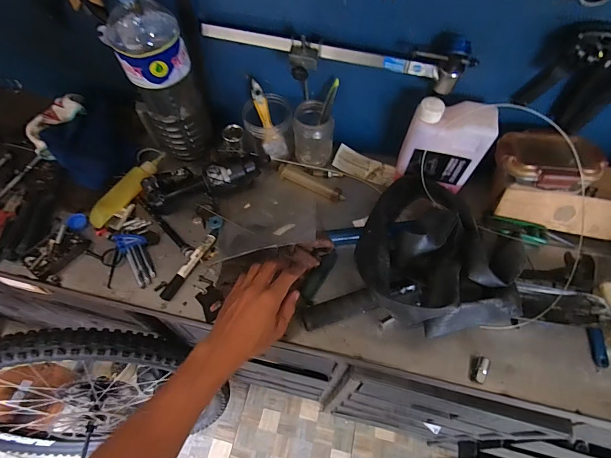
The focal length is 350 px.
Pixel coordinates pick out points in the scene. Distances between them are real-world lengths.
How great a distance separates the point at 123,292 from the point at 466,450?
3.396 ft

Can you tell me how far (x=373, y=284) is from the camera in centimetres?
48.7

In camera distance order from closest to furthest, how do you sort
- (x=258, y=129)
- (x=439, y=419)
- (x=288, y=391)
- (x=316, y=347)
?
(x=316, y=347)
(x=258, y=129)
(x=439, y=419)
(x=288, y=391)

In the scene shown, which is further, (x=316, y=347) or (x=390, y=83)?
(x=390, y=83)

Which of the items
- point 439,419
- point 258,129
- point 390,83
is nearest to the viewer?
point 390,83

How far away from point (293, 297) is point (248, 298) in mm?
73

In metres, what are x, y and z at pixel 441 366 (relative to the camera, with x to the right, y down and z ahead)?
(0.200, 0.201, 0.514)

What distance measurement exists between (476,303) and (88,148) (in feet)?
2.37

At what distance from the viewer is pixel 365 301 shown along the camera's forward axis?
1.766ft

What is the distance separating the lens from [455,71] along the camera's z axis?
1.649 feet

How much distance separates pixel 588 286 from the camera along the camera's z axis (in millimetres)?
587

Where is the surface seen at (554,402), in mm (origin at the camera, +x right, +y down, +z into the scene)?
(349, 243, 491)

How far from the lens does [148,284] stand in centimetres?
57.1

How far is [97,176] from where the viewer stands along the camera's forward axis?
2.194 ft

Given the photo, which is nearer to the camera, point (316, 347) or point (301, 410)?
point (316, 347)

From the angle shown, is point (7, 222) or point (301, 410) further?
point (301, 410)

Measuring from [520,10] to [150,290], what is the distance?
66.6 centimetres

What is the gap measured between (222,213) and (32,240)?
1.060ft

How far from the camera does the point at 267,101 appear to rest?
643mm

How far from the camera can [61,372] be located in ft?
3.81

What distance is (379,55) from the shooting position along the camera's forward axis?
1.735 feet

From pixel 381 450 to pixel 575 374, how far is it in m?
0.86

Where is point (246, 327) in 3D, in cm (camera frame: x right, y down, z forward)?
(-7.2, 12.1, 42.8)
